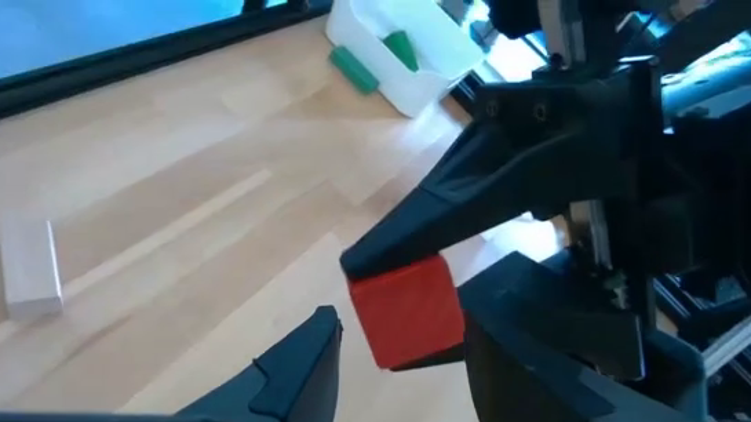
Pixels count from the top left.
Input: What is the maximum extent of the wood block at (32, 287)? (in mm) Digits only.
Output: 69
